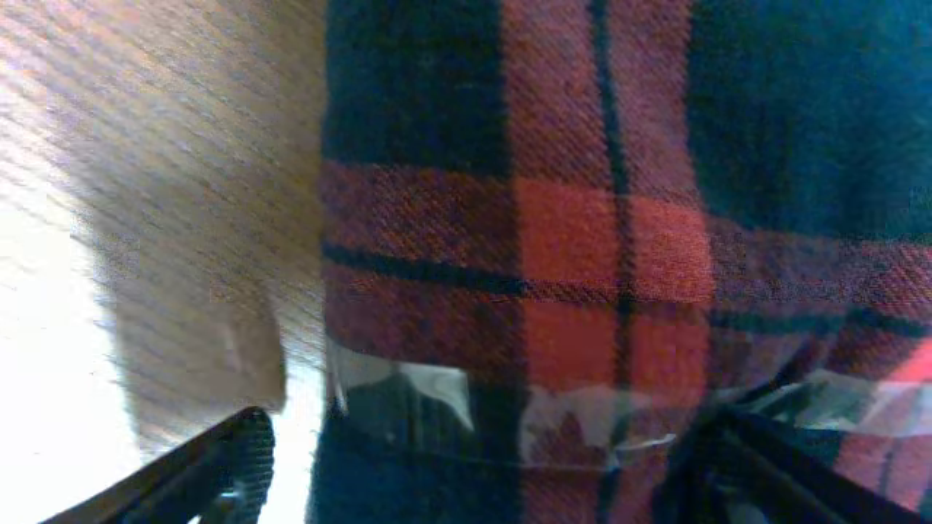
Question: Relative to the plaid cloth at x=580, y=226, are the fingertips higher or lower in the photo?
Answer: The fingertips are lower in the photo.

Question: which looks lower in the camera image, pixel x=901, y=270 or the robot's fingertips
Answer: The robot's fingertips are lower in the camera image.

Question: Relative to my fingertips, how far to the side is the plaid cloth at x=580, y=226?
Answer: Maybe 1.7 cm right.

